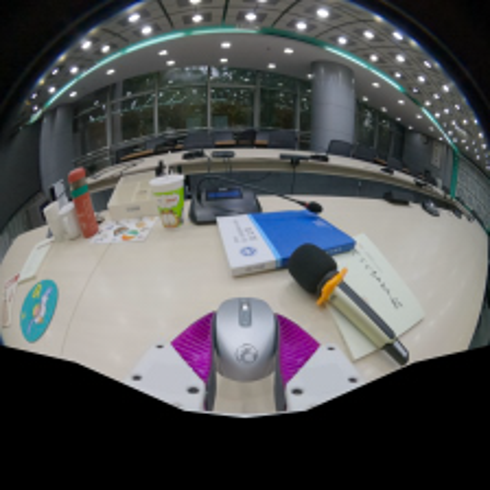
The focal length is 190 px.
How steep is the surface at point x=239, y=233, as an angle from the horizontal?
~3 degrees
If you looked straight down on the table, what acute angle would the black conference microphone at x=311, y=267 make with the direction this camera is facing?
~38 degrees
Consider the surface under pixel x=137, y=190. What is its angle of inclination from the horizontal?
~31 degrees
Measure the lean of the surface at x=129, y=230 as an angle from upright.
~90 degrees
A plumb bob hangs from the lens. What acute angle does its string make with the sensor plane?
~34 degrees
